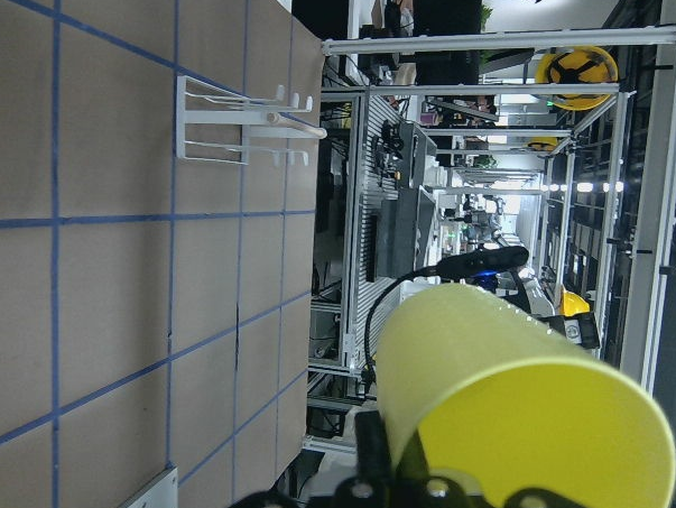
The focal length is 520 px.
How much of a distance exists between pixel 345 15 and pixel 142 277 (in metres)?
1.455

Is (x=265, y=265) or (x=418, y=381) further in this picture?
(x=265, y=265)

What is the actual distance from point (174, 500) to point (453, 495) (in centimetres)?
93.2

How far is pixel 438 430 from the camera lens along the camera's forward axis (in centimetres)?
19.1

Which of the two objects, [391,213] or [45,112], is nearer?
[45,112]

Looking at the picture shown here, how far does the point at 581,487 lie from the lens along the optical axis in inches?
6.32

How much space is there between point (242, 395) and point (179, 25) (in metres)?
0.757

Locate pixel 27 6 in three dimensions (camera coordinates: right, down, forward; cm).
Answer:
(-33.7, -26.9, 56.7)

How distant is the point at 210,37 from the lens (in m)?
0.918

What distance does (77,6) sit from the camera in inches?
24.87

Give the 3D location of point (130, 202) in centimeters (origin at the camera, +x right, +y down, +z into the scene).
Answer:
(-29.9, -7.4, 75.5)

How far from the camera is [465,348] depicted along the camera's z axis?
13.7 cm

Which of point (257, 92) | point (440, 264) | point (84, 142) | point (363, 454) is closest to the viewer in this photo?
point (363, 454)

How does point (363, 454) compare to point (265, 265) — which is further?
point (265, 265)

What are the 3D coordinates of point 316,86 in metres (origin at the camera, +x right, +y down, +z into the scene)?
(-0.059, -0.464, 1.448)

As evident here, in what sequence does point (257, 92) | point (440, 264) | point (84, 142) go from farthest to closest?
point (257, 92), point (84, 142), point (440, 264)

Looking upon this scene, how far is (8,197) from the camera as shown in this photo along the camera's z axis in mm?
564

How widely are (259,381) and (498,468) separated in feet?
3.655

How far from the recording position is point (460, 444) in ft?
0.623

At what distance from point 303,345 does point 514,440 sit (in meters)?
1.371

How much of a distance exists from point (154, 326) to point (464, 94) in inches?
56.59

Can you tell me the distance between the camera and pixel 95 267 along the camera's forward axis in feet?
2.289

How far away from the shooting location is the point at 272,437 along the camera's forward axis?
1.363 metres
